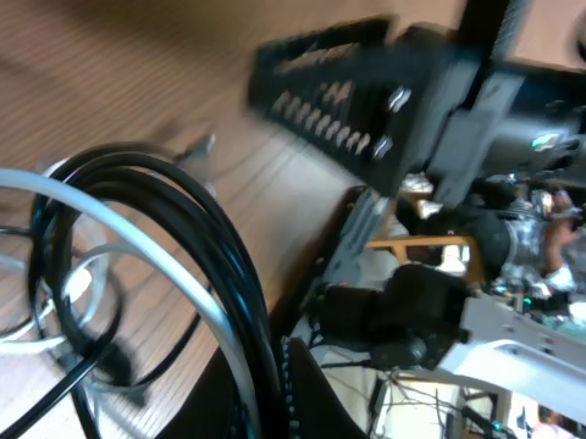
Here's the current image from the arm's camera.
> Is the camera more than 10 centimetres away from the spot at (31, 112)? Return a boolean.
True
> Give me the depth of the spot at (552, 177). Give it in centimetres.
About 19.9 centimetres
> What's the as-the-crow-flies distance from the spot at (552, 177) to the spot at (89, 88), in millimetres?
About 281 millimetres
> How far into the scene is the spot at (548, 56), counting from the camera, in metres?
About 0.665 metres
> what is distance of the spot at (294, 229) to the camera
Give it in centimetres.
About 45.7 centimetres
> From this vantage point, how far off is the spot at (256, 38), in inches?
About 16.2 inches
